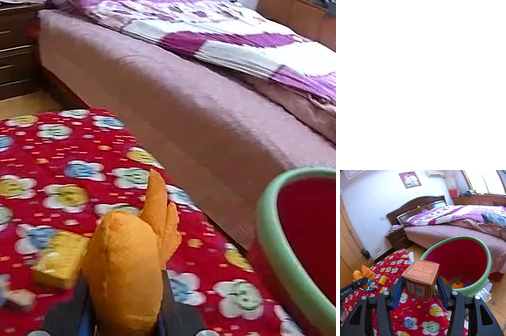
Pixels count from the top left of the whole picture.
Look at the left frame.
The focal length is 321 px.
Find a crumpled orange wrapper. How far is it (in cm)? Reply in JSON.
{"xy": [127, 269], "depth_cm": 8.8}
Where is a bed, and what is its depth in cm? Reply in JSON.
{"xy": [236, 71], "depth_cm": 96.3}
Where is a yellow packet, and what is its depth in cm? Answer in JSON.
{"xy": [62, 261], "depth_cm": 22.3}
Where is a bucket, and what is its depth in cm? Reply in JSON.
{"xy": [335, 248], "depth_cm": 38.3}
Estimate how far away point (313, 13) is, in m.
2.29
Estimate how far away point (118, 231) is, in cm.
9.1
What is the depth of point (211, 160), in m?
0.83
